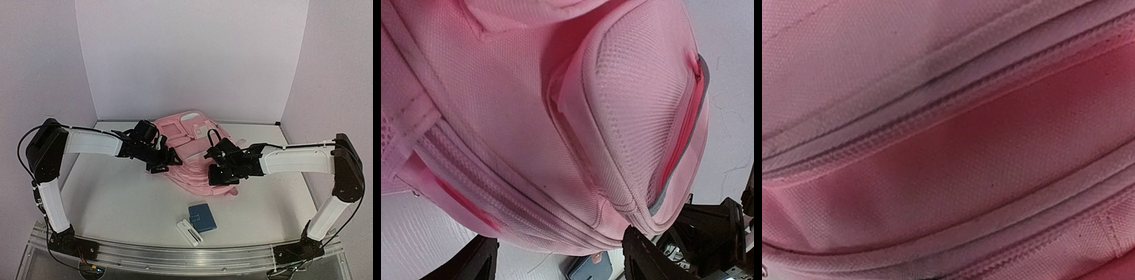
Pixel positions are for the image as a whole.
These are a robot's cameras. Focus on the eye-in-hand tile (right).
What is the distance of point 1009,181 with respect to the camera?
0.350 feet

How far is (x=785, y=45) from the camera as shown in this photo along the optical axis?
0.371 ft

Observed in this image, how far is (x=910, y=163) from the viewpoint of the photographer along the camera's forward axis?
0.11m

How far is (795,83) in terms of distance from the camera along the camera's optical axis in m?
0.11

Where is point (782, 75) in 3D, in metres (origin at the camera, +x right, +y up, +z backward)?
(-0.054, 0.021, -0.113)

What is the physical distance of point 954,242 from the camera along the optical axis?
0.11 metres

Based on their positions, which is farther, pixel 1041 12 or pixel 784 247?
pixel 784 247

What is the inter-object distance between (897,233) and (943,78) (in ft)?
0.16

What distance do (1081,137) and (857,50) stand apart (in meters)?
0.07

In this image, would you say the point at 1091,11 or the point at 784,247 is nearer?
the point at 1091,11

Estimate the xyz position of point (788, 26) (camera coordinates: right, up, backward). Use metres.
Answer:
(-0.053, 0.037, -0.113)

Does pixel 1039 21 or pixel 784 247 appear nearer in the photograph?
pixel 1039 21

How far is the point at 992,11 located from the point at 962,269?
0.08m

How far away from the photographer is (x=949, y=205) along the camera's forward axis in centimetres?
10.9

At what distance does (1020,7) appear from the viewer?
98 millimetres

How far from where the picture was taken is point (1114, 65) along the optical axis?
0.10 metres

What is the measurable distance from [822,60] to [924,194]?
0.05 meters

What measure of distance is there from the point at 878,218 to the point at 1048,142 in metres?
0.06

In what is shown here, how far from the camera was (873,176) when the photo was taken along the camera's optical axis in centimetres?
11.2

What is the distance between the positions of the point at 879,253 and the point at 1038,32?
3.17 inches

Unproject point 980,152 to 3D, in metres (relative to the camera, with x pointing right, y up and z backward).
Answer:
(0.009, -0.004, -0.108)
